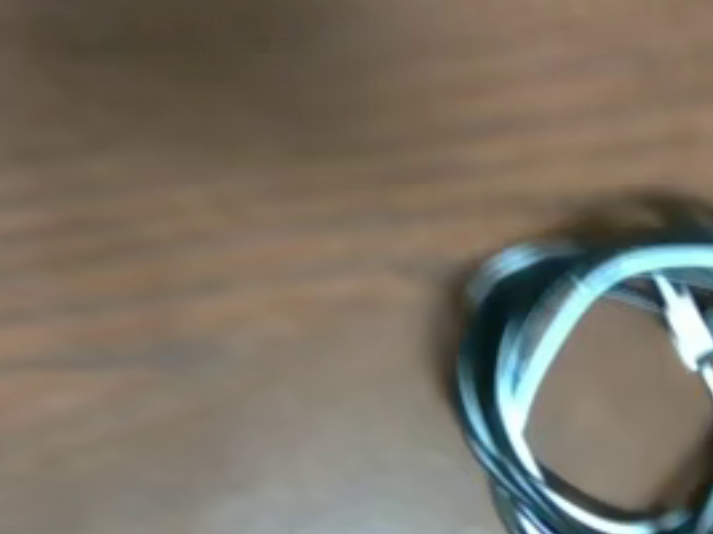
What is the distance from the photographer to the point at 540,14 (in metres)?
0.304

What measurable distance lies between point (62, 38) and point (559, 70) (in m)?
0.161

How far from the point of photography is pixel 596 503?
11.15 inches

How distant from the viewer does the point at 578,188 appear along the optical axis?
0.297 metres

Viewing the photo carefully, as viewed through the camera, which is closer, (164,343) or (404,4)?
(164,343)

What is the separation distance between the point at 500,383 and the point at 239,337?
8.3 centimetres

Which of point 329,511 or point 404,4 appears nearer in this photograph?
point 329,511

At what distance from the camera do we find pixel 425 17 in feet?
0.978

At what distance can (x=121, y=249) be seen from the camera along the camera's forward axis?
0.275 metres

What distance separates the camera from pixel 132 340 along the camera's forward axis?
0.272 metres

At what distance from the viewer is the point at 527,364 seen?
0.270 meters

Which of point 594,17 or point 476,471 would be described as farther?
point 594,17

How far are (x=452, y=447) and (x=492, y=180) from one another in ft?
0.297

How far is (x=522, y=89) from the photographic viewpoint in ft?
0.982

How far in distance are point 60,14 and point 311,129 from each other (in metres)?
0.082

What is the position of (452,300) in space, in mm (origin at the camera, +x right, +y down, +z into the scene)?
(33, 11, 286)

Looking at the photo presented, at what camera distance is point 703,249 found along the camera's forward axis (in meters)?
0.277

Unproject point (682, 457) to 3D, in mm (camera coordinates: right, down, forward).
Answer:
(114, 67, 289)

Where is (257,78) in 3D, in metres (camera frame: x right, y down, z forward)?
(-0.030, -0.060, 0.288)

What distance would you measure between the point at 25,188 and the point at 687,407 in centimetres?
22.7

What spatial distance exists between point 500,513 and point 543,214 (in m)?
0.102
